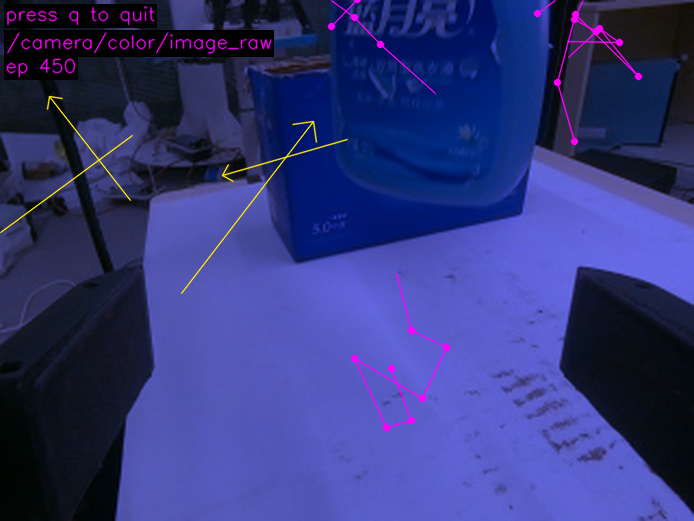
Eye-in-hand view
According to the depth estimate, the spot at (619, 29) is 296 cm from the camera.
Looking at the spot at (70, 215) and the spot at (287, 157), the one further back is the spot at (70, 215).
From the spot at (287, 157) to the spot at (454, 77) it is 25 cm.
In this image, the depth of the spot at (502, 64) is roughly 15 cm.
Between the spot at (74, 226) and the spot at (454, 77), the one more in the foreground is the spot at (454, 77).
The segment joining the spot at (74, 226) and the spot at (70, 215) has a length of 18 cm.
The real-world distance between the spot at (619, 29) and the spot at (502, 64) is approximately 349 cm.
